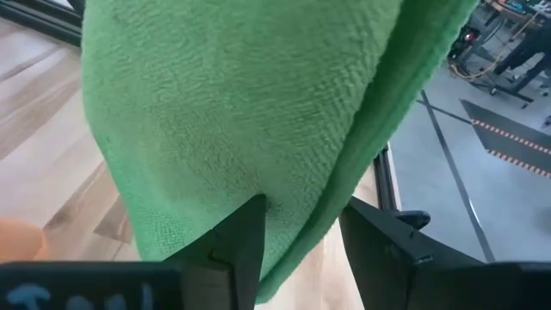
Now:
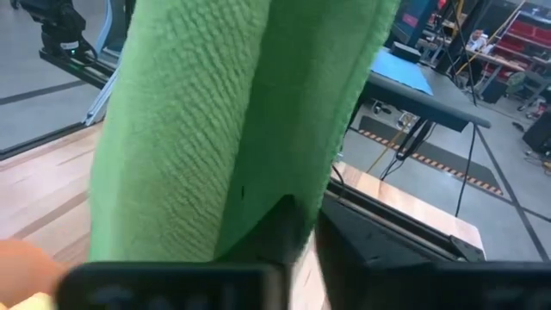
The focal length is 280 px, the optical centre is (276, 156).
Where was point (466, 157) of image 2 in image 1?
hidden
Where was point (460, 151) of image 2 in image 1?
hidden
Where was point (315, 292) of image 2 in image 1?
hidden
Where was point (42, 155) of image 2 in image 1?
out of view
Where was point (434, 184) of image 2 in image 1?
hidden
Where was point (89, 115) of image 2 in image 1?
out of view
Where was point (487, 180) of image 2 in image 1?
hidden
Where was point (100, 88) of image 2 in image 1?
out of view
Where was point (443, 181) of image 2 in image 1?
hidden
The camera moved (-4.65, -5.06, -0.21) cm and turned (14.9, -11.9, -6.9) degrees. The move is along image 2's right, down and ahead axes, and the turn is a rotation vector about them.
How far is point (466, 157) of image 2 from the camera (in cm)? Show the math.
Same point in image 1: hidden, so can't triangulate
Depth by eye ≈ 310.5 cm
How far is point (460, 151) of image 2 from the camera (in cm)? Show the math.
Same point in image 1: hidden, so can't triangulate
Depth by eye ≈ 319.3 cm
